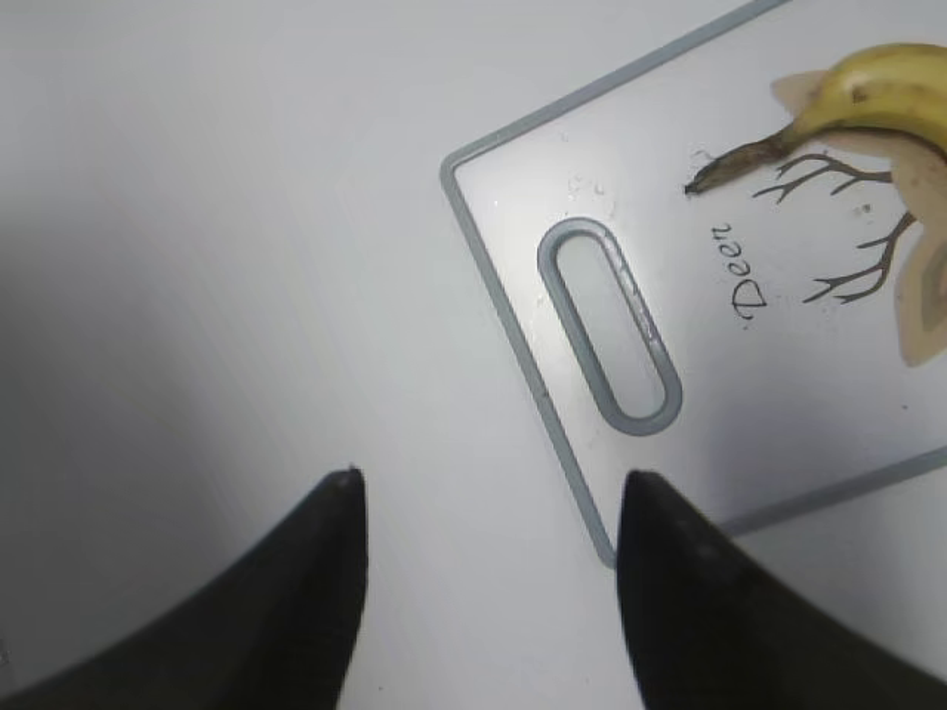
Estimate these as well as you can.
Question: You're looking through the wrist camera. How would you move to aim straight at the banana seen at (890, 88), in inches?
Answer: 6.4 inches right / 2.4 inches up

Question: gripper pushed 6.6 inches where it points... still short of the banana seen at (890, 88)? (yes/no)
Answer: Yes

